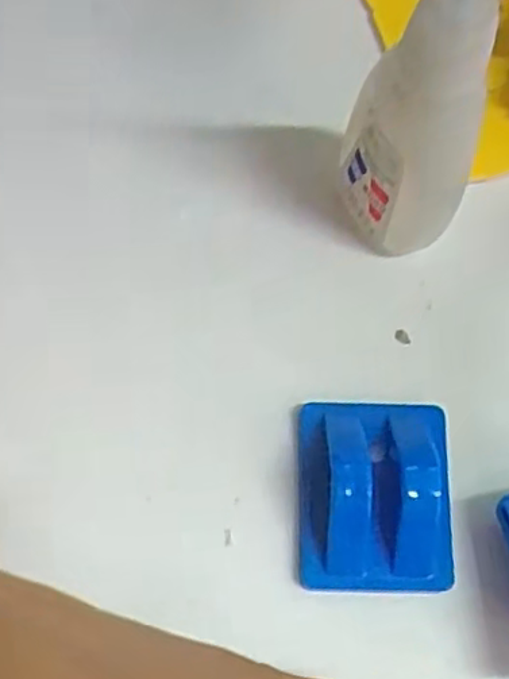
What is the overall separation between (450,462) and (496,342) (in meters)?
0.034

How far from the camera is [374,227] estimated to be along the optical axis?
21.1 centimetres

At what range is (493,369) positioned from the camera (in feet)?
0.675

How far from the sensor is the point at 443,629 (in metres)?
0.179

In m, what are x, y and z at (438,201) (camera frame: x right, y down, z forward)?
(0.042, -0.030, 0.200)

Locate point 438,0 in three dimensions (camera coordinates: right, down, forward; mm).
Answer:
(33, -60, 164)

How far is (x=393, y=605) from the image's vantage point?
0.593 ft

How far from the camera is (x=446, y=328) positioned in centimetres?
20.9

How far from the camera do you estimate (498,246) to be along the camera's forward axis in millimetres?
215

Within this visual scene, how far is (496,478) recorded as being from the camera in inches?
7.68

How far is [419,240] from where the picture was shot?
211mm

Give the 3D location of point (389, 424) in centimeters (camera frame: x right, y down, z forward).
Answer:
(3.2, 2.1, 19.3)

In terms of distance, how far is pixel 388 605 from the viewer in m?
0.181
